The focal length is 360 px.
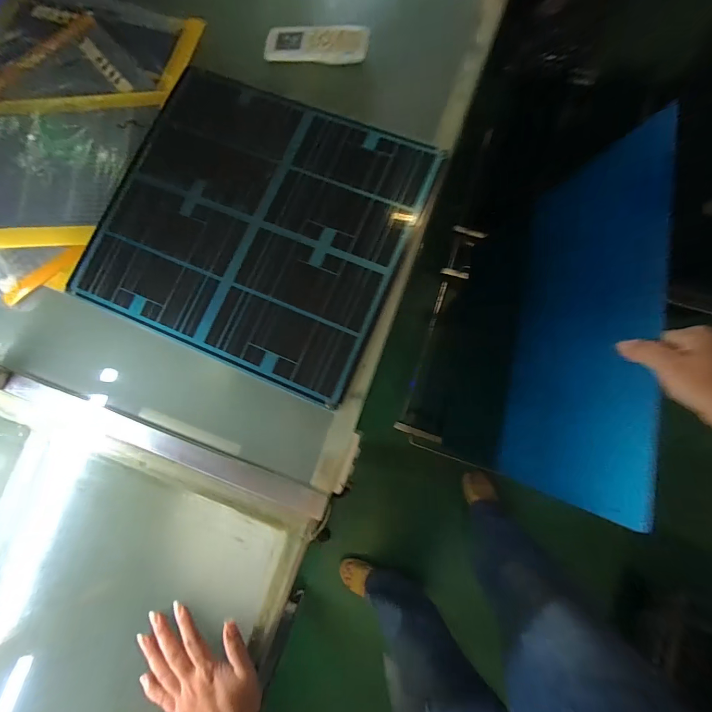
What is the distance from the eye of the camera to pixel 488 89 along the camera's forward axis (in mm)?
1102

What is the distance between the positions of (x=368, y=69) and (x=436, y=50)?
11.1 centimetres

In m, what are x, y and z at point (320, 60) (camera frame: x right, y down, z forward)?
(-0.054, -0.453, 0.547)

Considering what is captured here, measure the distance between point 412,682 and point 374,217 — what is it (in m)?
0.764

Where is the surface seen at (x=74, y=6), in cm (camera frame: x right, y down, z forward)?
(-48.5, -60.1, 61.3)

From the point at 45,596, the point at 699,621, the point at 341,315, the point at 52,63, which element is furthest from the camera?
the point at 699,621

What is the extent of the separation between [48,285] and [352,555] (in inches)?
41.94

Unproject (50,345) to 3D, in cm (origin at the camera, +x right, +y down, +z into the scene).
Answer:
(-57.5, -1.9, 67.2)

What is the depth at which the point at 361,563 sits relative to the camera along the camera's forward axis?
1123mm

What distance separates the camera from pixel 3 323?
67.6 centimetres

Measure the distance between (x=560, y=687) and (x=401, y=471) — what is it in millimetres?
765

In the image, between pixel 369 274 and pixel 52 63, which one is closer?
pixel 369 274

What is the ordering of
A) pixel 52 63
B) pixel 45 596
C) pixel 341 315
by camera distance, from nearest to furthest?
pixel 341 315
pixel 52 63
pixel 45 596

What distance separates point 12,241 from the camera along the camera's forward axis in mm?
548

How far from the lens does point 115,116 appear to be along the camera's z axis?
22.36 inches

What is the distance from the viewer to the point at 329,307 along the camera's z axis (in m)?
0.499

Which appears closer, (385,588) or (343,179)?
(343,179)

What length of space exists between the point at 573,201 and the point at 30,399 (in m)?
0.851

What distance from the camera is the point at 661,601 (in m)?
0.908

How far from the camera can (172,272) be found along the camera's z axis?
52.6 cm

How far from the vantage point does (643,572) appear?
37.34 inches

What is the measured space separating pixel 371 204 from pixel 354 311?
0.531ft

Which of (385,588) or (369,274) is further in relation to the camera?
(385,588)
